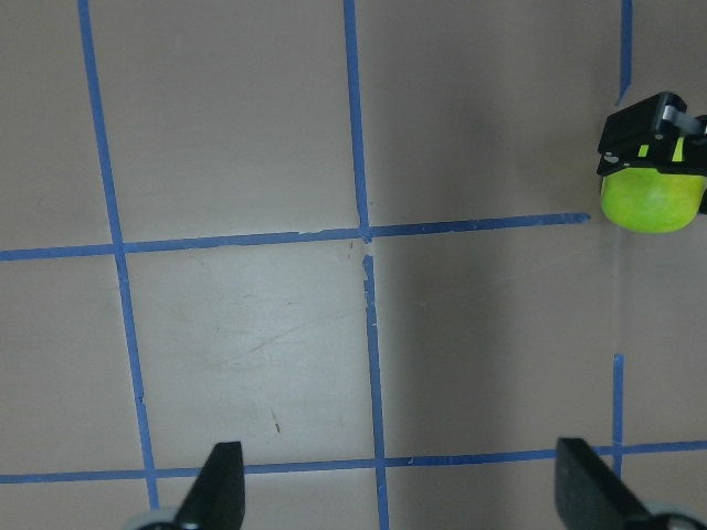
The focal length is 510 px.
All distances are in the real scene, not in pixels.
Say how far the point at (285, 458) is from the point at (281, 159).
about 30.2 centimeters
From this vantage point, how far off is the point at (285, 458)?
about 52.7 centimeters
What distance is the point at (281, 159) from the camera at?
about 47.5 centimeters
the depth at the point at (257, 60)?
about 46.1 centimeters
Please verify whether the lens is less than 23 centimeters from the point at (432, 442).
no
